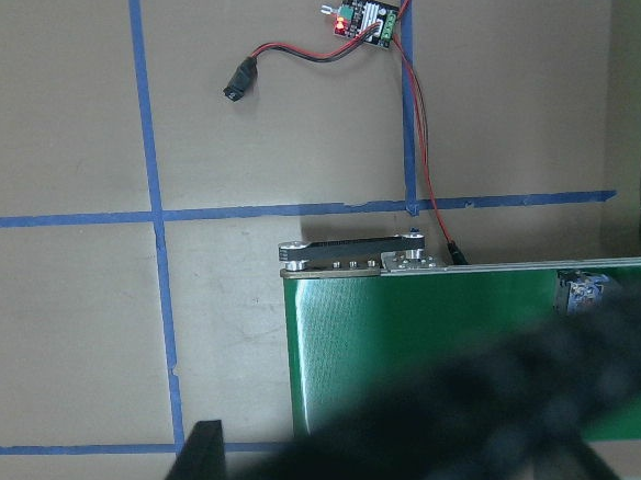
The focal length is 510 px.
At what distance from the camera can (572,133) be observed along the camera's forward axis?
0.452m

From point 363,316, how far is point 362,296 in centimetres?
1.7

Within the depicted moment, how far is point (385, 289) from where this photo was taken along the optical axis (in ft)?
1.344

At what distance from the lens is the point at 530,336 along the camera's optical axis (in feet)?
0.590

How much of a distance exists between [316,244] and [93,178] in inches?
8.99

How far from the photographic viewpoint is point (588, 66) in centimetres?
44.3

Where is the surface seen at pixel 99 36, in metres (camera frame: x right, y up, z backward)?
(-0.200, 0.184, -0.467)

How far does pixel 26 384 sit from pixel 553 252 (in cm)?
53.6

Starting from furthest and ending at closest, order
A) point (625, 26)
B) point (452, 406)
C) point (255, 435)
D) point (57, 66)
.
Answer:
point (255, 435), point (57, 66), point (625, 26), point (452, 406)

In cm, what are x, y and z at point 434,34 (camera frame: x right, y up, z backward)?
(10.0, 18.1, -44.7)

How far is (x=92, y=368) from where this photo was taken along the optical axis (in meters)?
0.516

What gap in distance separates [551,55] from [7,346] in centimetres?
59.0

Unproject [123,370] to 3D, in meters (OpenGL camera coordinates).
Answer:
(-0.197, -0.132, -0.514)

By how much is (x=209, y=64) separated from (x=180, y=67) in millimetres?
26

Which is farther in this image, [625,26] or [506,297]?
[625,26]

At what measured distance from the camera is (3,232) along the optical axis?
19.74 inches

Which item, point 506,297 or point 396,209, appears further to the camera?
point 396,209

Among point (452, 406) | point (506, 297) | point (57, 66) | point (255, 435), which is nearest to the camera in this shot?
point (452, 406)

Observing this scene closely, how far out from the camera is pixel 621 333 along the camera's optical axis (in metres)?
0.185

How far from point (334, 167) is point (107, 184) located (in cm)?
21.5

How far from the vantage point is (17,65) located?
0.476 m

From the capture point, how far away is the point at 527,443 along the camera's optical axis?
14.4 cm

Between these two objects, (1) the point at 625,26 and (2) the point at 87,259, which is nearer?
(1) the point at 625,26
